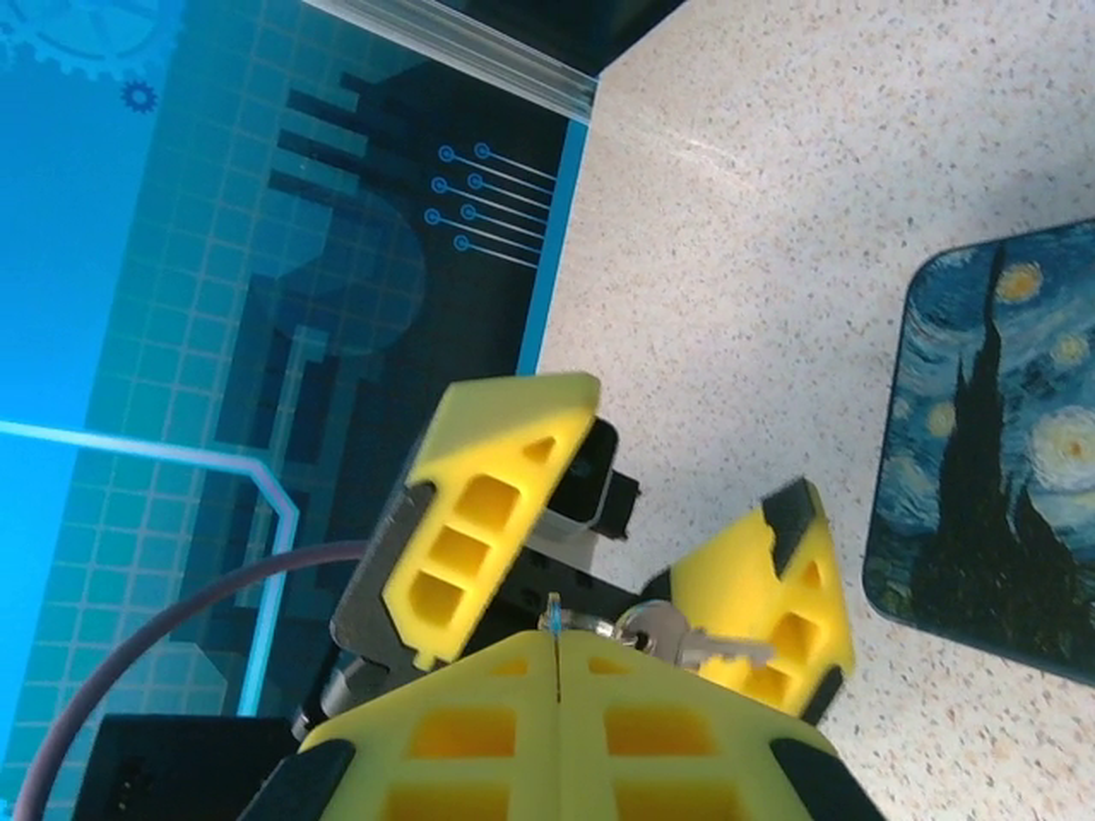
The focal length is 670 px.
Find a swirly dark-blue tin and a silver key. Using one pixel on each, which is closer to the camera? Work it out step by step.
Swirly dark-blue tin: pixel (1010, 496), depth ≈ 19.5 cm
Silver key: pixel (705, 647), depth ≈ 15.5 cm
Comparison: 15.5 < 19.5
Closer: silver key
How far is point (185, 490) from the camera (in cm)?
65.8
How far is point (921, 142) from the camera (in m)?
0.338
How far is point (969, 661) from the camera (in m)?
0.266
